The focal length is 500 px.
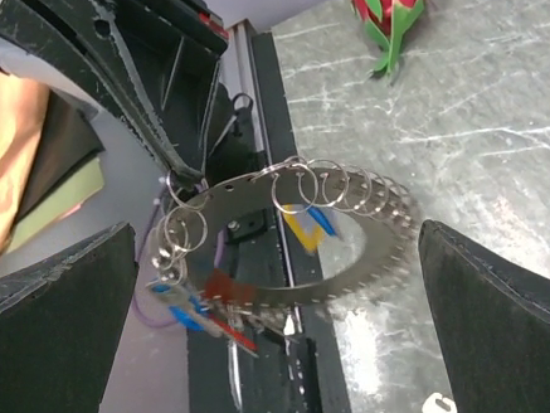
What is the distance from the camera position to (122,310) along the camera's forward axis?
0.14 meters

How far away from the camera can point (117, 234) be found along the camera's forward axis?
0.14m

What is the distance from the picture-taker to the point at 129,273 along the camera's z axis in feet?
0.48

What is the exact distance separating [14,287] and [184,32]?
191mm

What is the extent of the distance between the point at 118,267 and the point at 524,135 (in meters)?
0.45

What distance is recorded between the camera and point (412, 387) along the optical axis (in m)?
0.41

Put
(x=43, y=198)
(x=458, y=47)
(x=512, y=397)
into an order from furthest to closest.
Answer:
(x=43, y=198) → (x=458, y=47) → (x=512, y=397)

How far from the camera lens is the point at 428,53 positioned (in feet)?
1.91

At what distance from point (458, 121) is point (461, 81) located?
57 millimetres

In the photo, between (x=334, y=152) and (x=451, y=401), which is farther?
(x=334, y=152)

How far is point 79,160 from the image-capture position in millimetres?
768

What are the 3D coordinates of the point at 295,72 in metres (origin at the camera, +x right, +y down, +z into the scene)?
(0.028, -0.186, 0.674)

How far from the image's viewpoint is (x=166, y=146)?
223 millimetres

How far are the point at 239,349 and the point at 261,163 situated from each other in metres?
0.23

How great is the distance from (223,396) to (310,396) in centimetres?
8.6

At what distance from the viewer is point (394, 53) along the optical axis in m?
0.57

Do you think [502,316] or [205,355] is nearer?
[502,316]

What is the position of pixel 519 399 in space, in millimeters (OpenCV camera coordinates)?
(42, 33, 85)

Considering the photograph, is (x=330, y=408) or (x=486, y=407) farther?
(x=330, y=408)

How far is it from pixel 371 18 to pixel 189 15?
1.269ft

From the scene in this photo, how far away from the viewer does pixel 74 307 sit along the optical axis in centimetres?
11.2

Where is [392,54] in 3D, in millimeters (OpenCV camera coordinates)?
(137, -178, 564)

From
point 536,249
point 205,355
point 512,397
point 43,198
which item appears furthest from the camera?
point 43,198
